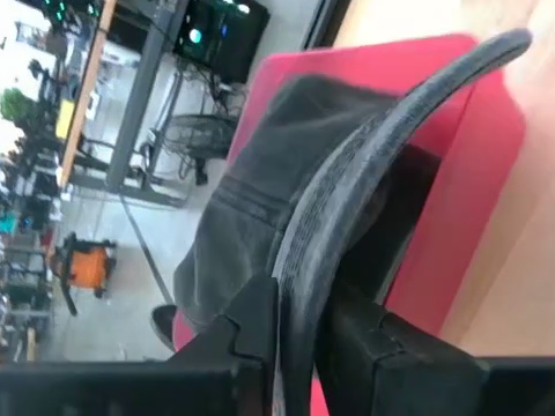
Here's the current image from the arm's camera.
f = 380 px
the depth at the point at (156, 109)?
8.3 ft
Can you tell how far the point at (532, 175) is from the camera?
0.6 ft
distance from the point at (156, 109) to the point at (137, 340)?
5.7 ft
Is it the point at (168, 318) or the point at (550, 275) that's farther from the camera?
The point at (168, 318)
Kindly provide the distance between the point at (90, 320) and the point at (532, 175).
14.7 ft
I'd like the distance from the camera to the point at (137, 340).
9.2 ft
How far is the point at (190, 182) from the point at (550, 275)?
8.3 ft
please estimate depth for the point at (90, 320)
12.9 ft
